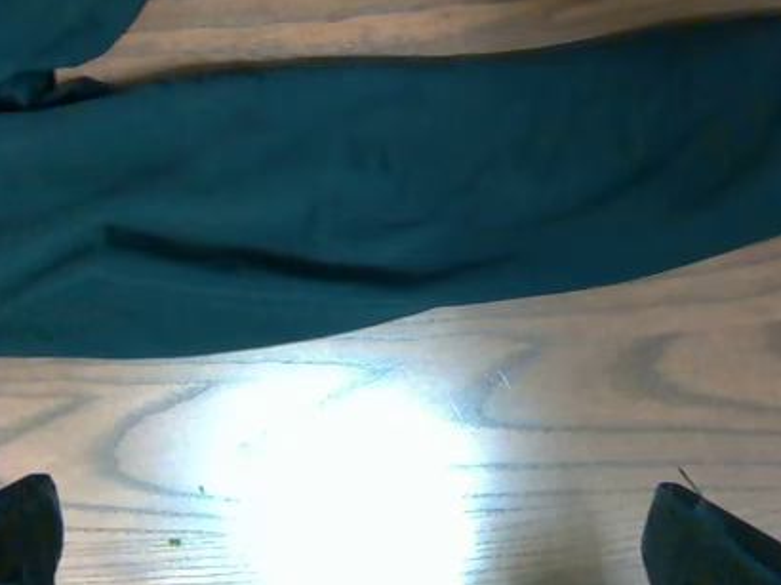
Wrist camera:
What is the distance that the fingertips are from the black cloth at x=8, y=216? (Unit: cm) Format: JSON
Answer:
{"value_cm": 36.1}
